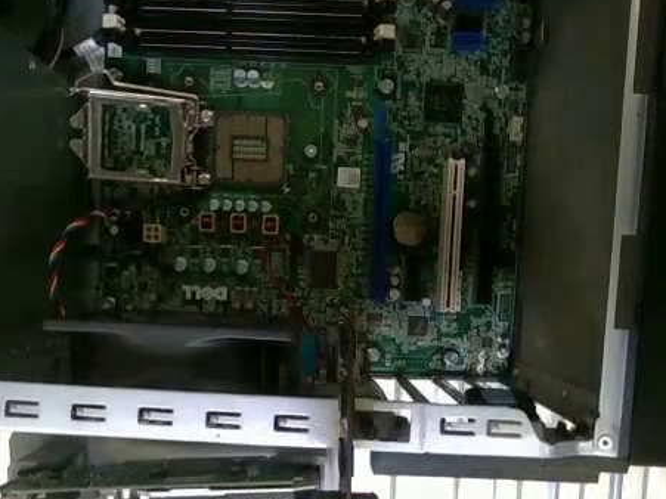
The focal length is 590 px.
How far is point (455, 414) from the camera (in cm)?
18.8
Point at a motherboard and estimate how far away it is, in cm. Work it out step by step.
Pixel: (313, 171)
Endpoints: (92, 174), (522, 174)
Span in pixels = 522 - 92 = 430 px
Real span: about 24.2 cm
Depth = focal length * real span / span in pixels = 590 * 24.2 / 430 = 33.2 cm
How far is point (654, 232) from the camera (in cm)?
18.5
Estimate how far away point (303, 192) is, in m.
0.34
